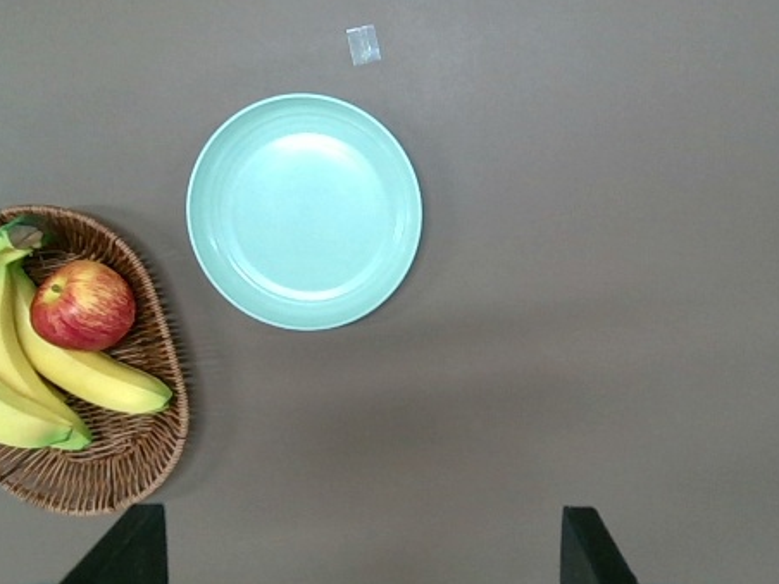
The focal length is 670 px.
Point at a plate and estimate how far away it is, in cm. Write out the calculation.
Location: (305, 200)
Edge pixels: (198, 159), (409, 264)
Size in pixels = sqrt((409 - 198)**2 + (264 - 159)**2) = 236 px
Real size ~ 19.7 cm
Depth = focal length * real size / size in pixels = 670 * 19.7 / 236 = 55.9 cm
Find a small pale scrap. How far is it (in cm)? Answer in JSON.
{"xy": [362, 37], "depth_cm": 55.9}
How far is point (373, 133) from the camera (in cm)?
55.8
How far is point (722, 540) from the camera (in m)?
0.615
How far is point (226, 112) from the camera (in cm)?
57.1
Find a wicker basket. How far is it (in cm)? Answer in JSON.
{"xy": [133, 453], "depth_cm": 60.6}
